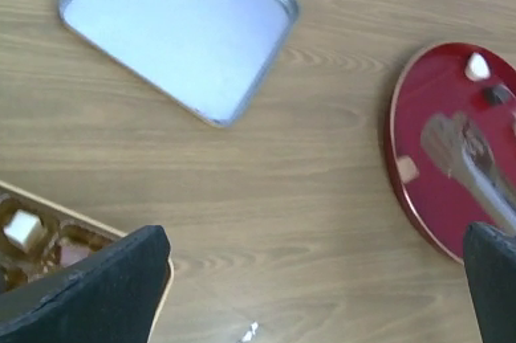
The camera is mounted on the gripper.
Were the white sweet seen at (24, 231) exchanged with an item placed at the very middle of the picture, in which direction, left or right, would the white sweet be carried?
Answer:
right
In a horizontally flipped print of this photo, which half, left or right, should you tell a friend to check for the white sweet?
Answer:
right
